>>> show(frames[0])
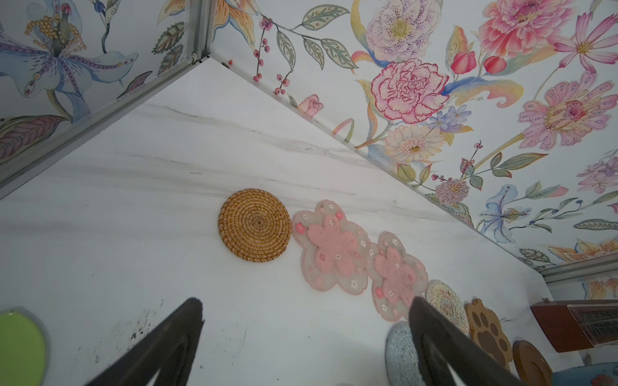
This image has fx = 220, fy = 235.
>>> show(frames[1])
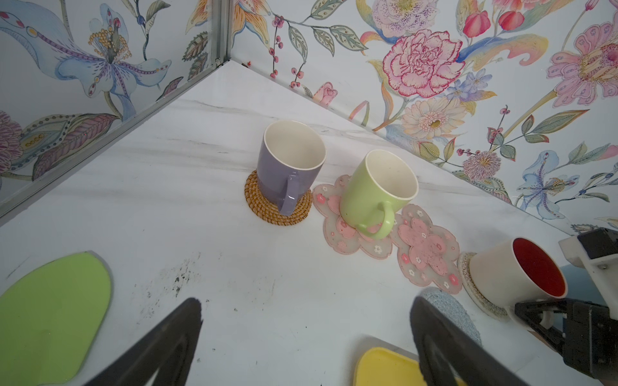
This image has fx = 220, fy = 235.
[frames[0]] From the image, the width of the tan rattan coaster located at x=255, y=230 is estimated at 10.5 centimeters.
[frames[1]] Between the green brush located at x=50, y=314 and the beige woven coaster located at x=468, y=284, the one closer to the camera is the green brush.
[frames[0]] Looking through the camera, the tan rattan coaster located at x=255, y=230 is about 31.1 centimeters away.
